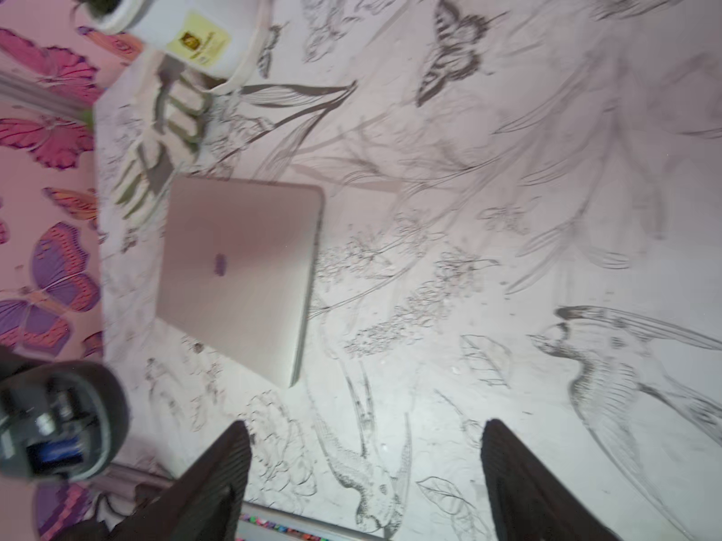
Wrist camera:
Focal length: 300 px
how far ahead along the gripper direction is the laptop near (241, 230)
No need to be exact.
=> 31 cm
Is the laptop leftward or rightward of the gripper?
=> left
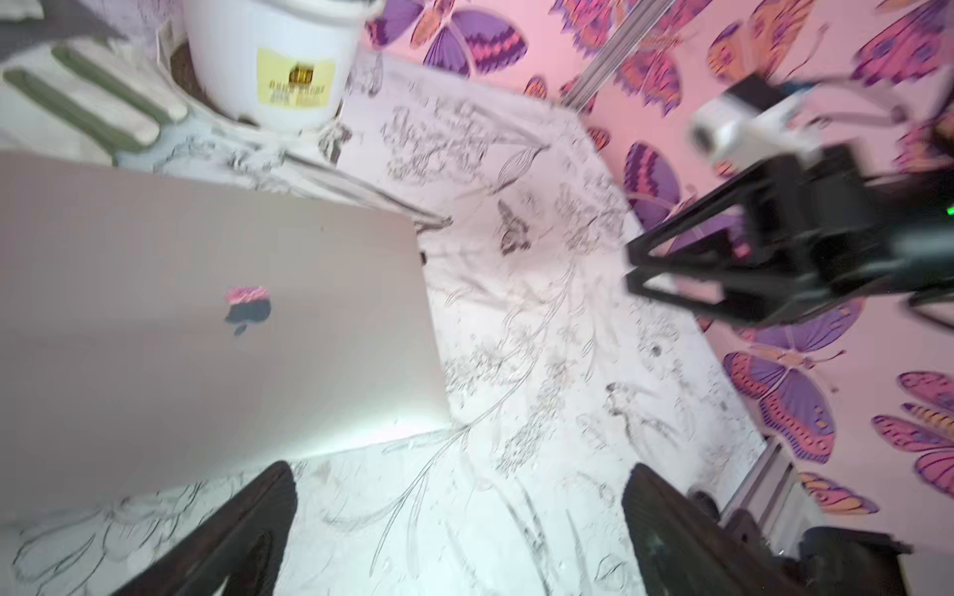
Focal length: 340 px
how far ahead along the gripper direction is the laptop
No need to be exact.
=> 15 cm
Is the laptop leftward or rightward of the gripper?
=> left
